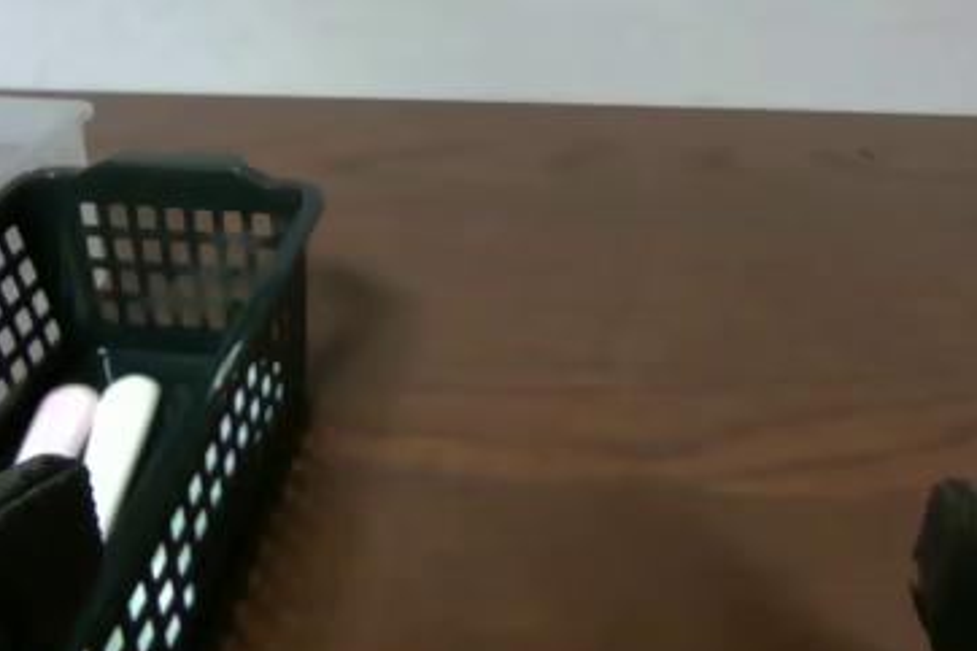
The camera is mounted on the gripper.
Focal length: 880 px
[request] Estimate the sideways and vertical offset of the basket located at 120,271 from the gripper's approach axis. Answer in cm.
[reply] left: 16.0 cm and down: 10.0 cm
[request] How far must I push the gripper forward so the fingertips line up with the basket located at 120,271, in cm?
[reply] ~24.9 cm
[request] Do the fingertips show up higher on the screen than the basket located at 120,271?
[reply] no
